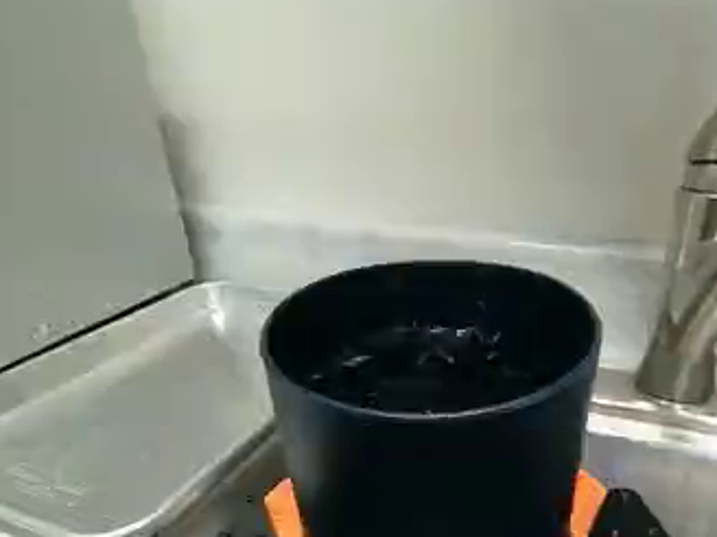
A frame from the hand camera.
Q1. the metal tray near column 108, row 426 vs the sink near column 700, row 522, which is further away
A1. The metal tray

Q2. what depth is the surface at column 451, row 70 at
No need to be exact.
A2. 48 centimeters

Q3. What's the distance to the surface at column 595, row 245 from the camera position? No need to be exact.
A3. 45 centimeters

